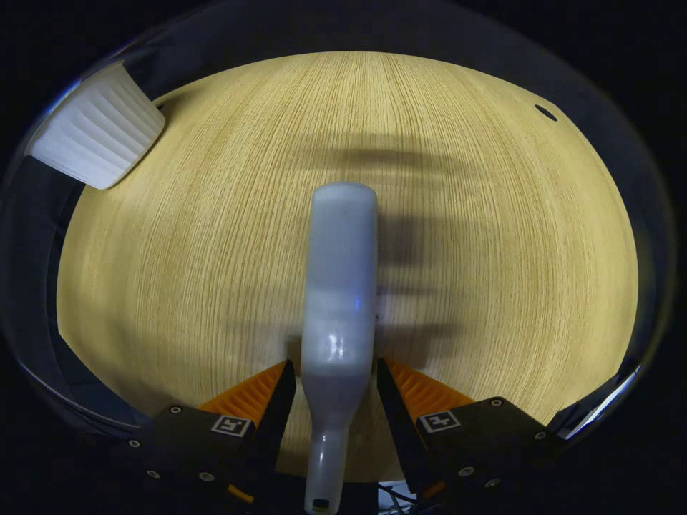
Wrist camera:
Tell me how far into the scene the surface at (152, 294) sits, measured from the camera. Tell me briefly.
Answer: Around 15.4 cm.
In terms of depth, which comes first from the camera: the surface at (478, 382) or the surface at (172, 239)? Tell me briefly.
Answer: The surface at (478, 382) is the nearer one.
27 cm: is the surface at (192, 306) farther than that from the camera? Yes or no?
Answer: No.
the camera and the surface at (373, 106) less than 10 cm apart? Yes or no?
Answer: No.
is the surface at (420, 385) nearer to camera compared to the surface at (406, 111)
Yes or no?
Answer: Yes.
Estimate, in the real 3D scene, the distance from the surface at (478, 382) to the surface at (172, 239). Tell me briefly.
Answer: Close to 28.3 cm.
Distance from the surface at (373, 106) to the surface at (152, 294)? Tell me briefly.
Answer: Somewhere around 29.1 cm.
